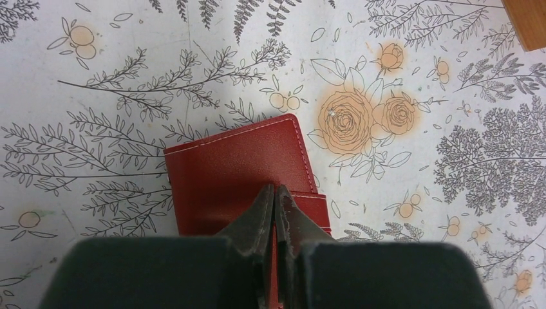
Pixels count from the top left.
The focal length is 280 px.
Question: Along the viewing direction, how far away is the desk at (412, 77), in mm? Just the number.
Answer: 194

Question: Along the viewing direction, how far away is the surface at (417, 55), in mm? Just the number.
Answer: 194

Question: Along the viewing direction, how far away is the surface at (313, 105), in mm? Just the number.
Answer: 174

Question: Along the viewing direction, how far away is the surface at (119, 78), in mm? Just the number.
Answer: 143

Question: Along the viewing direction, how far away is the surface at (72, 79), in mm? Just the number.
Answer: 137

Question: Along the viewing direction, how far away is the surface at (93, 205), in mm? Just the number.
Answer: 141

